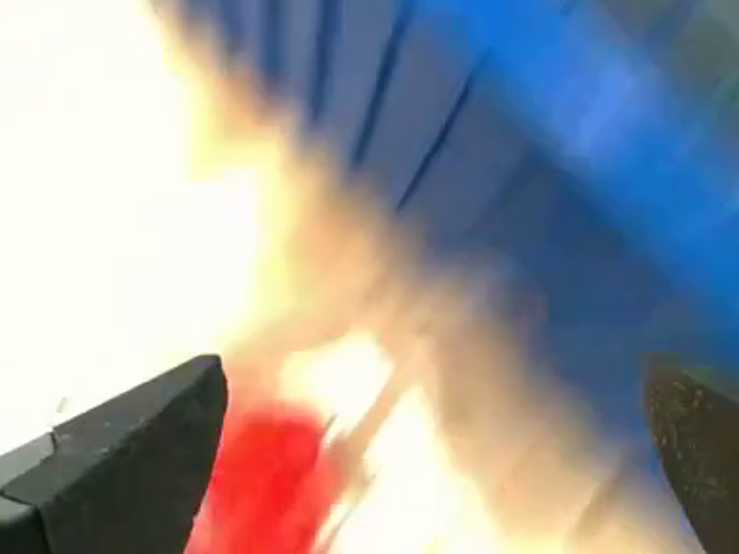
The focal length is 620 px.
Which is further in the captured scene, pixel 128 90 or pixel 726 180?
pixel 128 90

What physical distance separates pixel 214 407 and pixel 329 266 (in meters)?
0.237

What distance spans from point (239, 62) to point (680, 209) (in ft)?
0.826

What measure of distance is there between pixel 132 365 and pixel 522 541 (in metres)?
0.217

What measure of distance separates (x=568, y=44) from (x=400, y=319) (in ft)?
0.690

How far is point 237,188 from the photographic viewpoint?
1.121 feet

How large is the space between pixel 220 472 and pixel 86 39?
249 mm

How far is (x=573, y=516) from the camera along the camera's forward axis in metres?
0.322

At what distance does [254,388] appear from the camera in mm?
316

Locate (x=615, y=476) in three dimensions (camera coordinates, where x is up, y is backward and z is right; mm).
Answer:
(-108, -330, 133)

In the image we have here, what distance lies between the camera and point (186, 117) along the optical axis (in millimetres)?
347

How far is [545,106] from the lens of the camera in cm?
14.6

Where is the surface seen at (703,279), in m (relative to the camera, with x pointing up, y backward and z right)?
(-0.001, -0.146, 0.080)

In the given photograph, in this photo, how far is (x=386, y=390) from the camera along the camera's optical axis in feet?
1.067

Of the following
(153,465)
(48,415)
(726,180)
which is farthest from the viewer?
(48,415)

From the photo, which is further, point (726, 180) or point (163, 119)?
point (163, 119)

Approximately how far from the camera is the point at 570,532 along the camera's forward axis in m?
0.320

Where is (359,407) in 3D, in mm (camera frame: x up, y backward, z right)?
(-68, -321, -5)

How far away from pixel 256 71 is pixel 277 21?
2.49 inches

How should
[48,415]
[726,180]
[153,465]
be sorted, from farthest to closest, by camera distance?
[48,415] → [726,180] → [153,465]

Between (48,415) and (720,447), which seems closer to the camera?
(720,447)

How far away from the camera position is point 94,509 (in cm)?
6.6

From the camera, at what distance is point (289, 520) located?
0.989ft
